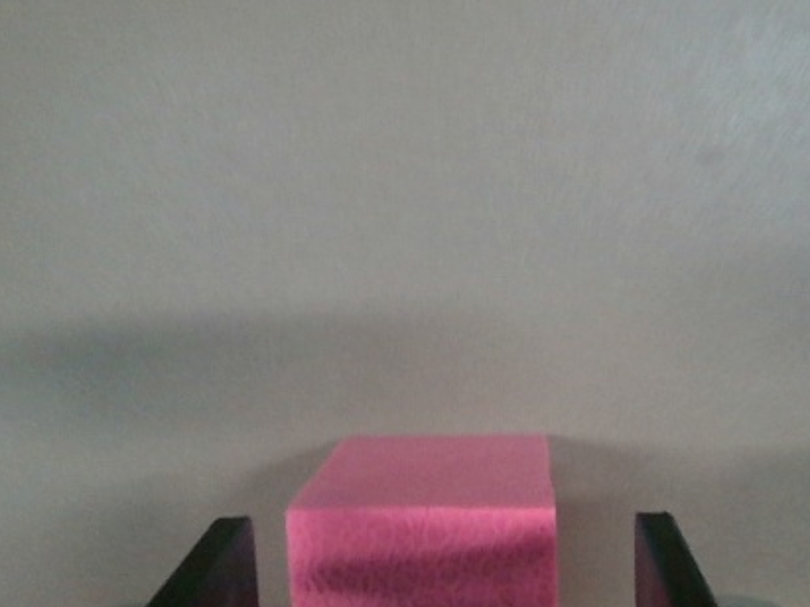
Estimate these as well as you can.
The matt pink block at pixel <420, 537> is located 7mm from the end effector's fingertips.
